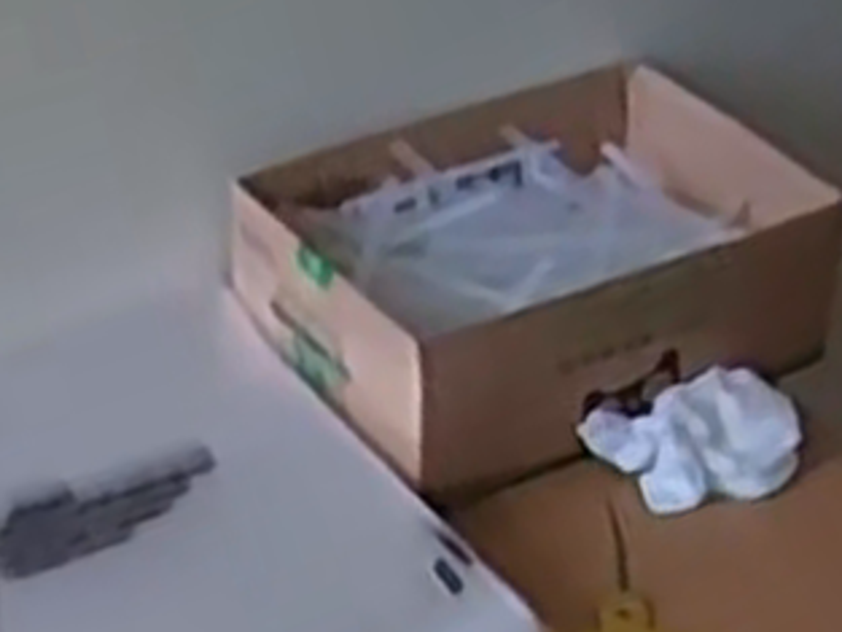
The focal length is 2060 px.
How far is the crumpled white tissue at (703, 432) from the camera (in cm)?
69.2
